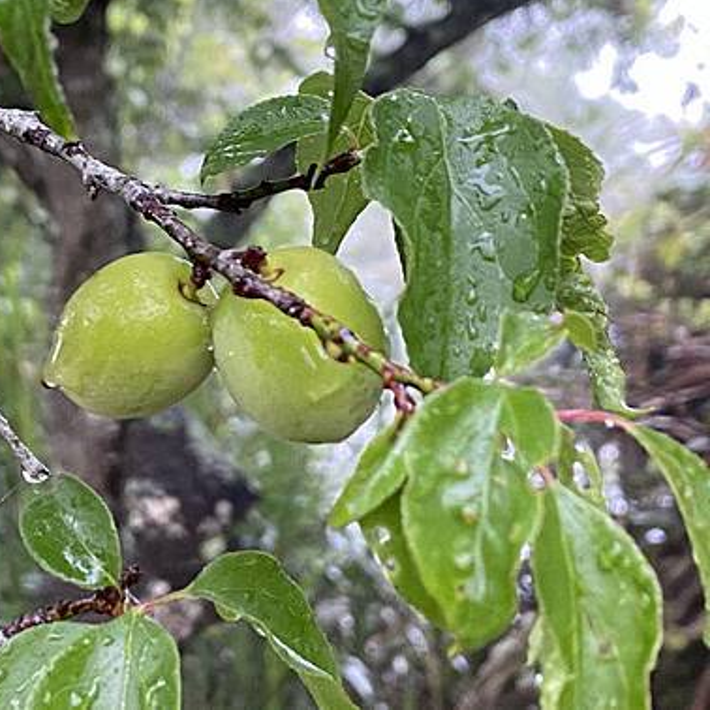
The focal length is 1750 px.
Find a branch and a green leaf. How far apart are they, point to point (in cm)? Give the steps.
Branch: at (166, 222), depth ≈ 29.9 cm
Green leaf: at (468, 220), depth ≈ 29.3 cm
Gap in the image plane ≈ 5.1 cm
Depth gap = 29.9 − 29.3 = 0.6 cm
Straight-line distance = √(gap in the image plane² + depth gap²) = √(5.1² + 0.6²) = 5.1 cm
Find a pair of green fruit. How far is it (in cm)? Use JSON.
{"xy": [233, 333], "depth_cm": 31.5}
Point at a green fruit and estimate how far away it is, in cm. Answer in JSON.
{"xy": [297, 354], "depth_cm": 31.0}
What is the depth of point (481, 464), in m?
0.251
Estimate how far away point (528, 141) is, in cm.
29.8
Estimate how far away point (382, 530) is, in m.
0.271
